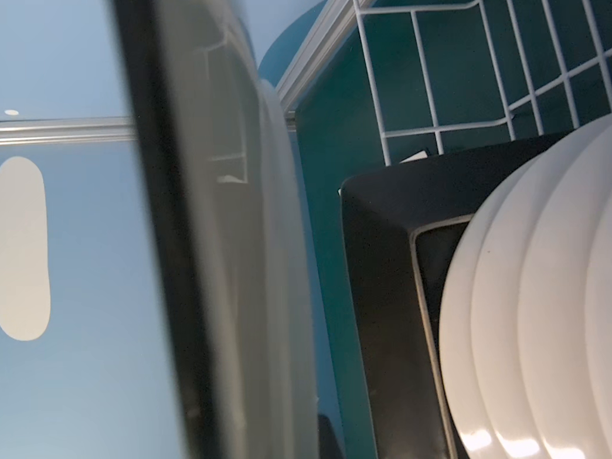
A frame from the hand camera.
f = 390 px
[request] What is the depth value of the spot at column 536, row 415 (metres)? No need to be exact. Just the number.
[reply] 0.16
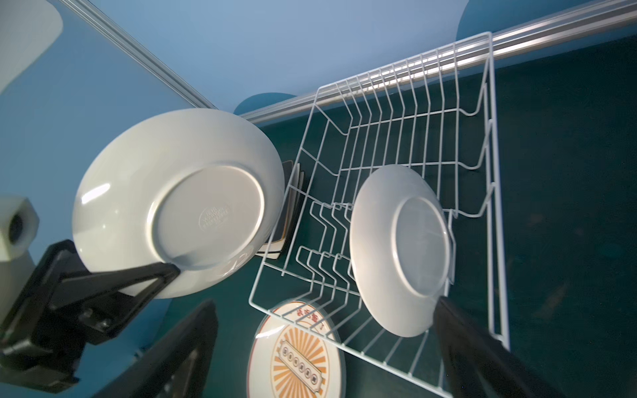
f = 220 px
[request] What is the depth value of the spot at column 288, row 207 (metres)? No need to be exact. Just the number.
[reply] 0.52
